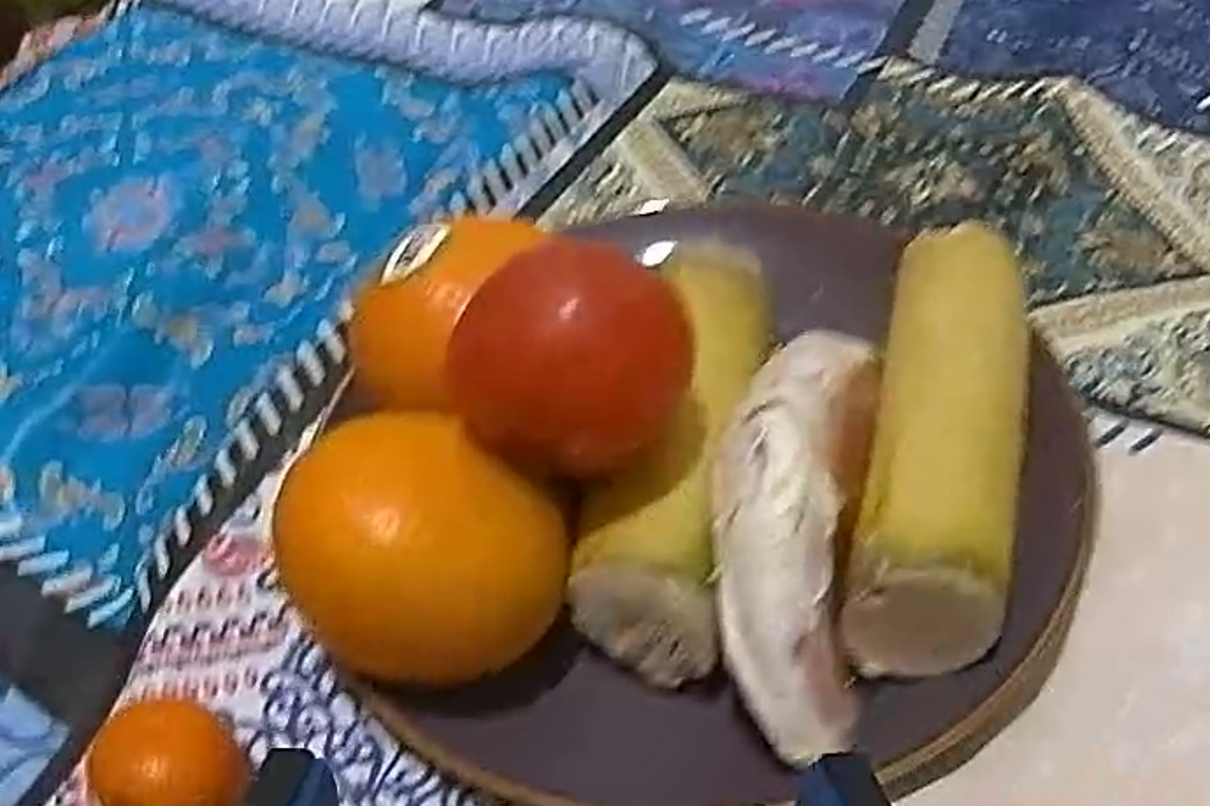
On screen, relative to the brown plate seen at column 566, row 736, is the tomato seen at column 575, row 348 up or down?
Up.

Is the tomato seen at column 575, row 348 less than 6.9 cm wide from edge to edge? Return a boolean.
True

